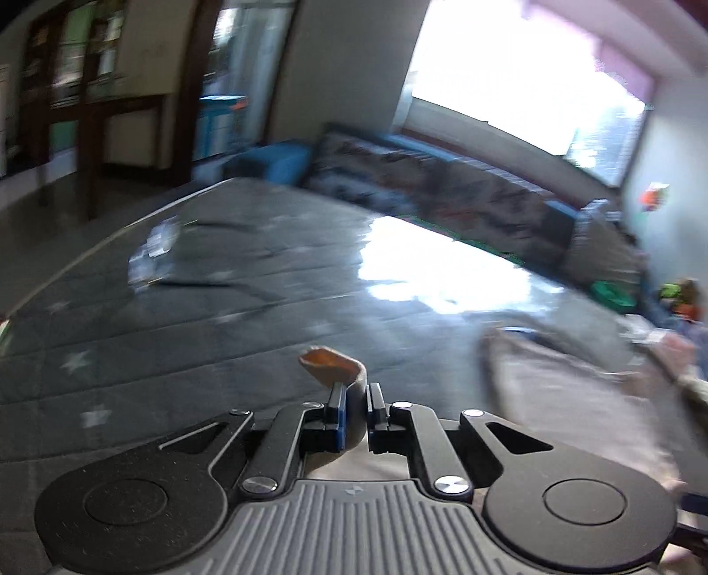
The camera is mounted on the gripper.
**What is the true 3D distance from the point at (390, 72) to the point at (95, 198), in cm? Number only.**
211.8

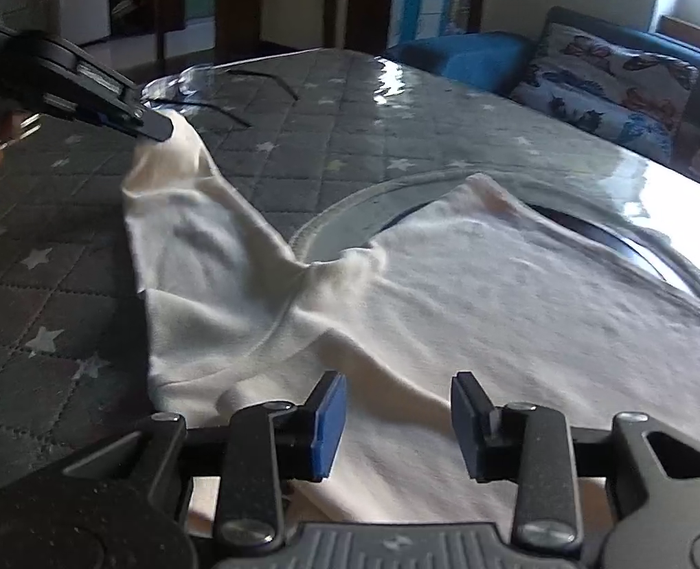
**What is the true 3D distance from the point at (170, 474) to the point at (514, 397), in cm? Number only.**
20.8

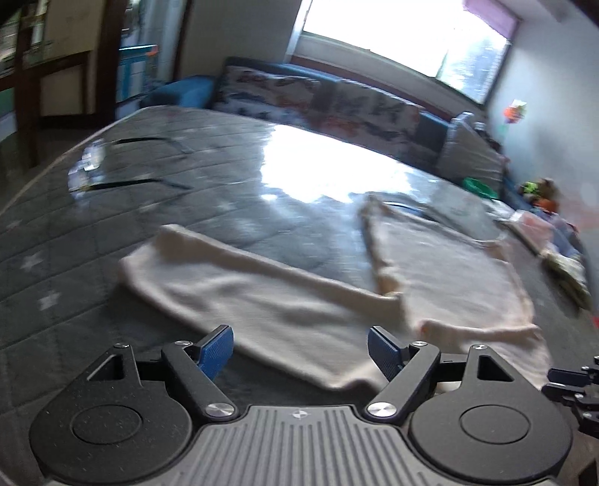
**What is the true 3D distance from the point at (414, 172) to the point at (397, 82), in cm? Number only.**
211.1

